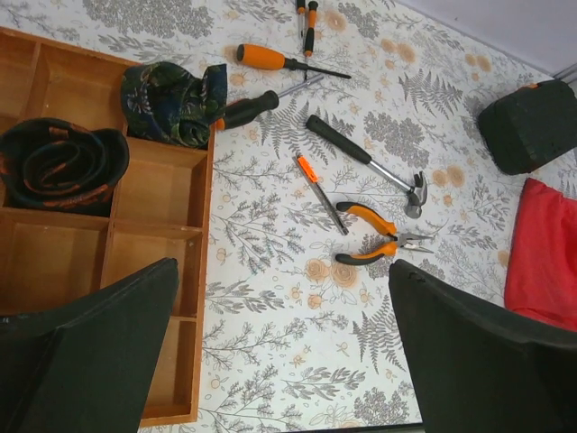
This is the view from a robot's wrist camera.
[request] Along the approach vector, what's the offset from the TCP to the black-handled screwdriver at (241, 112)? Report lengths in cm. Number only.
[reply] 29
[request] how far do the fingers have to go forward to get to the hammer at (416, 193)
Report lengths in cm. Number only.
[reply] 29
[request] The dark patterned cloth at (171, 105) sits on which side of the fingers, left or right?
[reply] left
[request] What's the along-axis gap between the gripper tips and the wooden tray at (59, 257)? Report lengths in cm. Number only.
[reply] 10
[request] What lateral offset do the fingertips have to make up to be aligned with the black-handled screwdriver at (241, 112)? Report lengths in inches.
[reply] 2 to the left
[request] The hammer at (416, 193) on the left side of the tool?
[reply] No.
